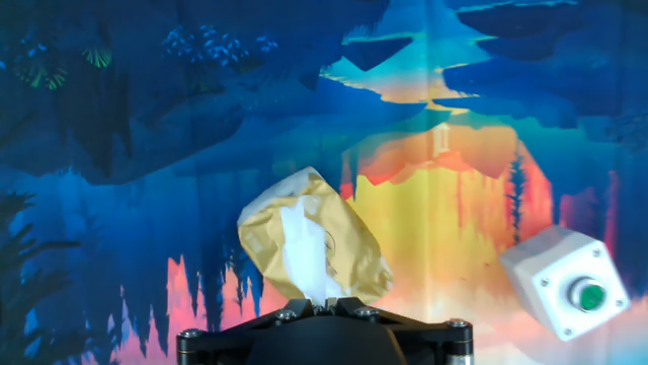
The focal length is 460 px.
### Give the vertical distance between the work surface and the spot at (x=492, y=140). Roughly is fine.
around 0 cm

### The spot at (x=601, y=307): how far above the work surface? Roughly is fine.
around 7 cm

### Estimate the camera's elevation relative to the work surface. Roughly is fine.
around 44 cm

